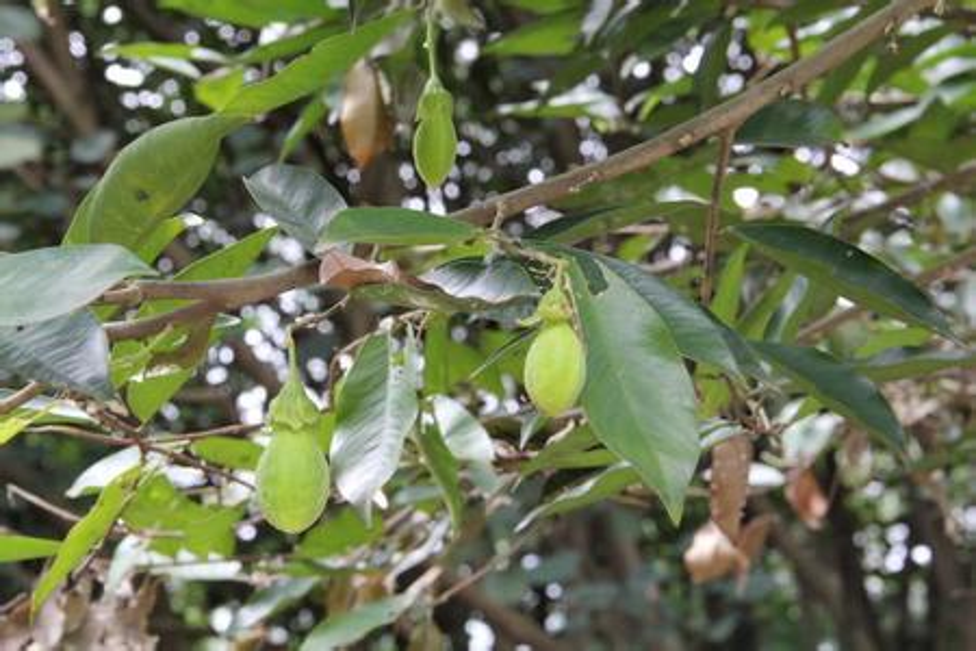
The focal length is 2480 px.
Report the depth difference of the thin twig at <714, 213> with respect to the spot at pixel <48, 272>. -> The thin twig at <714, 213> is farther by 262 millimeters.
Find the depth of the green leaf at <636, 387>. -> Estimated at 977 millimeters.
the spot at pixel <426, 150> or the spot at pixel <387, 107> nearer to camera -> The spot at pixel <426, 150> is nearer the lens.
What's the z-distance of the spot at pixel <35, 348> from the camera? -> I'd estimate 978 millimeters.
